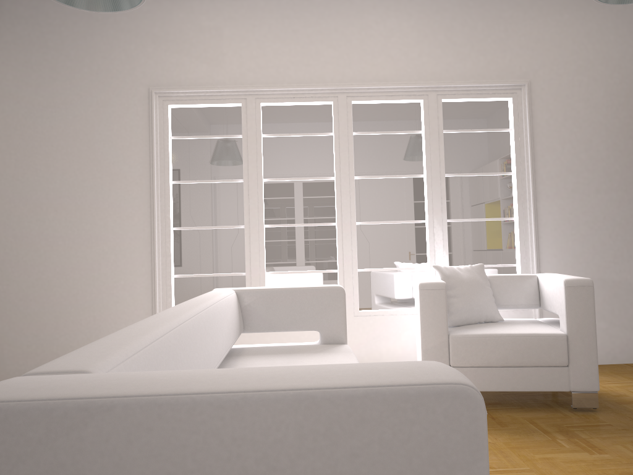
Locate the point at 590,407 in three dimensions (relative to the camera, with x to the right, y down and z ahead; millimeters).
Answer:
(1714, 1139, 3435)

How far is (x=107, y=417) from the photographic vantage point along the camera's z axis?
80cm

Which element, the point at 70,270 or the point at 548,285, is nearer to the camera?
the point at 548,285

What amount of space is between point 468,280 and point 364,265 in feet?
3.47

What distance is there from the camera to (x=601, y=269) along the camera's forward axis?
4.82 metres

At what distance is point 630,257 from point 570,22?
2.16 m

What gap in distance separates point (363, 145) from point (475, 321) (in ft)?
5.99

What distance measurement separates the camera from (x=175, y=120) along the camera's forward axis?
4.80 m

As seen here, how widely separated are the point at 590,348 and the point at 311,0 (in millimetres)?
3564

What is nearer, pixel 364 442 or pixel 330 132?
pixel 364 442

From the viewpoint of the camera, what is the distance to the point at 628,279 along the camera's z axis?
4825 millimetres

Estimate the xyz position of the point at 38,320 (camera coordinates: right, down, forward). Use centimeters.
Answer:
(-235, 79, 463)

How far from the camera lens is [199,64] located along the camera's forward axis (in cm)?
479

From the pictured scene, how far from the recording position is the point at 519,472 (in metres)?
2.55

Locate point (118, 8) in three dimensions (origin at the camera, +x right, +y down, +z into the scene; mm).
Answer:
(-958, -1055, 2658)

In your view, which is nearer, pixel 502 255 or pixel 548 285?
pixel 548 285

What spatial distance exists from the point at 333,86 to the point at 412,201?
1224 millimetres

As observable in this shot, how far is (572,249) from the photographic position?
4.82 metres

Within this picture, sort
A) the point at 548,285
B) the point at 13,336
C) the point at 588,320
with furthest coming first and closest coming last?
the point at 13,336 → the point at 548,285 → the point at 588,320

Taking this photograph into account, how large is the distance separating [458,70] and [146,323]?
4051mm

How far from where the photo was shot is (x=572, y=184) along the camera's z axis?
191 inches

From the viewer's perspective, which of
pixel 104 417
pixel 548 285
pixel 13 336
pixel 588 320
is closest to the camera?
pixel 104 417

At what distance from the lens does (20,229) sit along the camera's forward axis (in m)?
4.66
